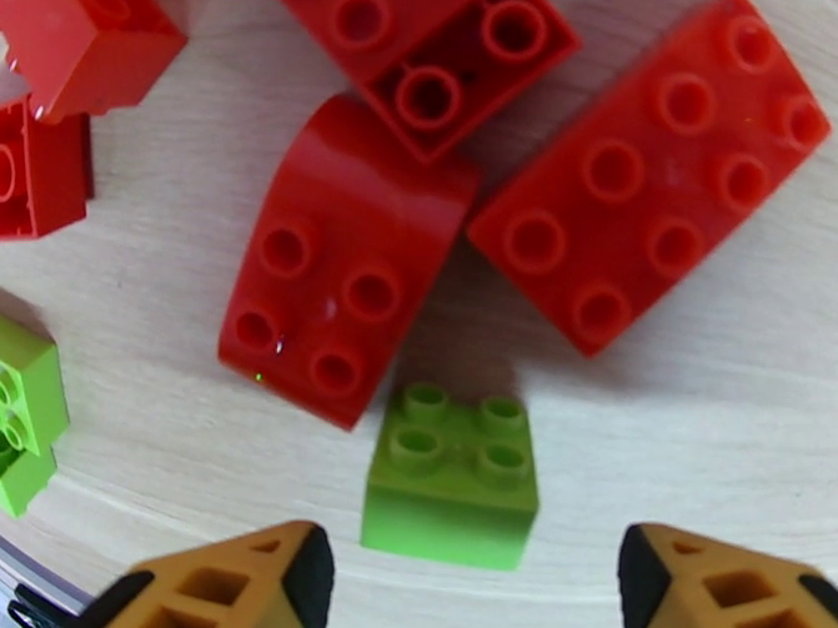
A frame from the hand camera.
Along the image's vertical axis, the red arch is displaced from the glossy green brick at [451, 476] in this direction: up.
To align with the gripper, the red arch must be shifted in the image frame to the right.
